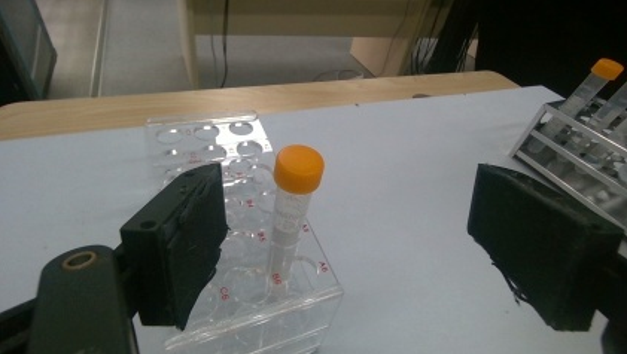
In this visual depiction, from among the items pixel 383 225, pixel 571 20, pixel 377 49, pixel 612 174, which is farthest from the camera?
pixel 377 49

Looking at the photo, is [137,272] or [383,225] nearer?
[137,272]

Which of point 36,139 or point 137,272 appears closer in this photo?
point 137,272

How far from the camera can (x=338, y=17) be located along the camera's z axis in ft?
5.038

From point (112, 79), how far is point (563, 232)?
198.5cm

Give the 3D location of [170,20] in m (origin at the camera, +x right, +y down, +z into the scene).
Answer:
(-1.051, -1.156, 2.365)

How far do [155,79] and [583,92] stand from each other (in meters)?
1.835

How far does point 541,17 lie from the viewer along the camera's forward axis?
3.647 feet

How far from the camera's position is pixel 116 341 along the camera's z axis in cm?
4.4

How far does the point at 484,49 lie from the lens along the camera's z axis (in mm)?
1379

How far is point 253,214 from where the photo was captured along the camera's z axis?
6.96 inches

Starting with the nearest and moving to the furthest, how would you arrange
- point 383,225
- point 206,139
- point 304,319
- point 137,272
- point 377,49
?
point 137,272 → point 304,319 → point 206,139 → point 383,225 → point 377,49

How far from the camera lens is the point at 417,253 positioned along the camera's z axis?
0.263 metres

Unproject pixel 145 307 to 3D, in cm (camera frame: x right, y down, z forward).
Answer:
(-3.6, 2.8, 6.9)

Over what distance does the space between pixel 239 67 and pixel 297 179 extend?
6.455ft

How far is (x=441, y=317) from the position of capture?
22.5 centimetres

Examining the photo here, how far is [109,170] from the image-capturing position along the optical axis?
0.279 meters

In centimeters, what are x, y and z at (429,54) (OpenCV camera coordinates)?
(65.3, -69.1, 181.0)

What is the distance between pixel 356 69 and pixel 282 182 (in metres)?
2.191

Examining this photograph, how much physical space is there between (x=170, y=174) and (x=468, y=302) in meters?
0.226

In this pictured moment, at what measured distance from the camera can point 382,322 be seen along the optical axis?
0.216m

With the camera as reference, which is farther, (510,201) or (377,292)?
(377,292)

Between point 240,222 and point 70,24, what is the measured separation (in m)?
2.628
